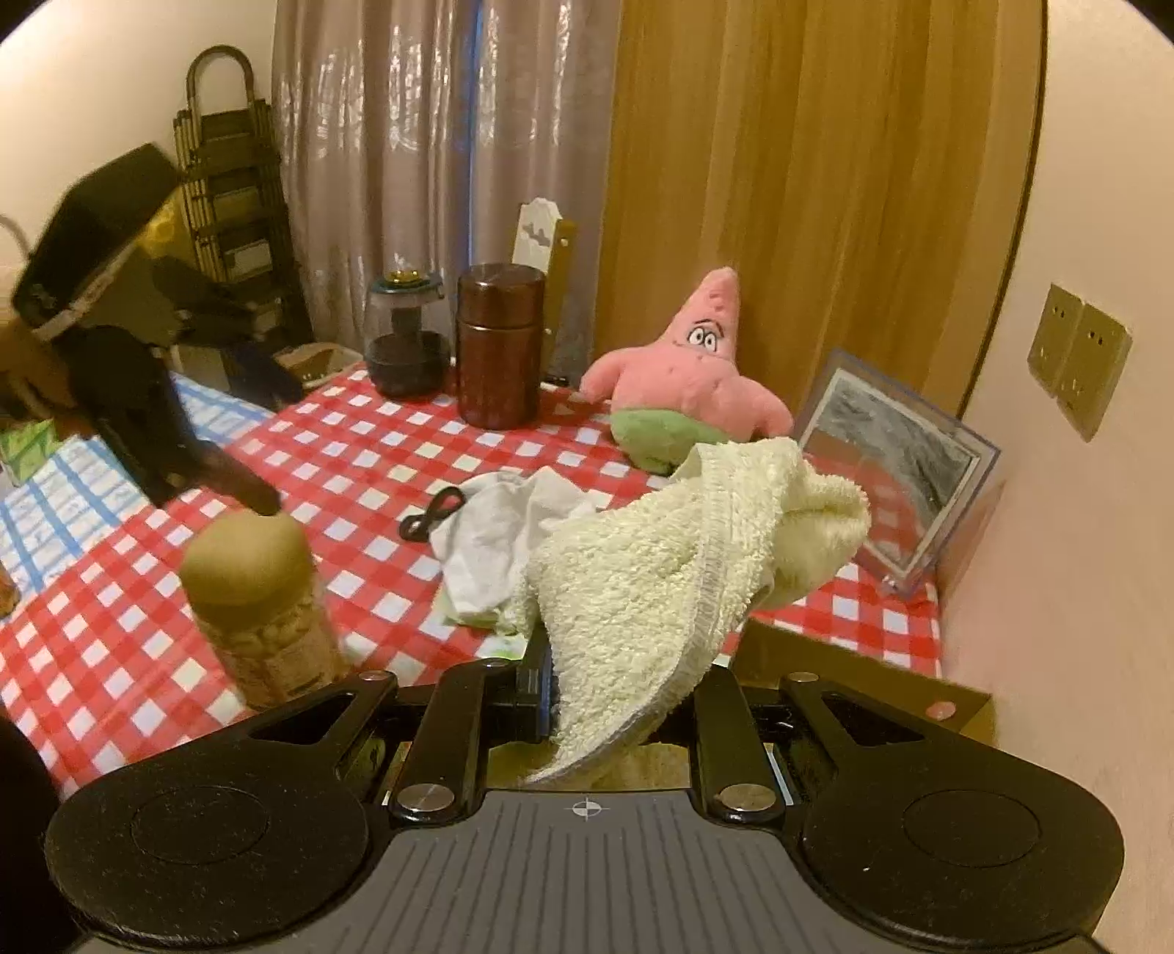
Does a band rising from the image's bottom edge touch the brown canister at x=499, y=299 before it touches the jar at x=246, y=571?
No.

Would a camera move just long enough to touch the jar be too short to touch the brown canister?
Yes.

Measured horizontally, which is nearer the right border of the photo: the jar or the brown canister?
The brown canister.

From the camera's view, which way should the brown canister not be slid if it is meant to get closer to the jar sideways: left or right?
Right.

